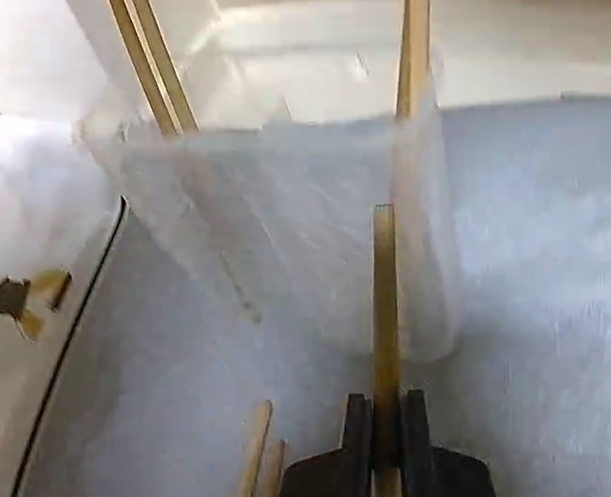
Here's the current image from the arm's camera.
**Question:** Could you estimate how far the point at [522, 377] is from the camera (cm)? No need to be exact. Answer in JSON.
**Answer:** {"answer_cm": 26}

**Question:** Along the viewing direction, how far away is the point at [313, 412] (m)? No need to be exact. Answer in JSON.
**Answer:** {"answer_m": 0.29}

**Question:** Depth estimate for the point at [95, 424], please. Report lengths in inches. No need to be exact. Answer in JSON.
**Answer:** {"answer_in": 13}

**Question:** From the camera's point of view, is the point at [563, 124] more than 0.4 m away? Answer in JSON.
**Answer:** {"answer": false}

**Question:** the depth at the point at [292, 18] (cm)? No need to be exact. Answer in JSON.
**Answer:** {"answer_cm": 46}

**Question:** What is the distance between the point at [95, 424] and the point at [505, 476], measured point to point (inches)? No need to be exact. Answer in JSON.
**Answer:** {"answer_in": 9}

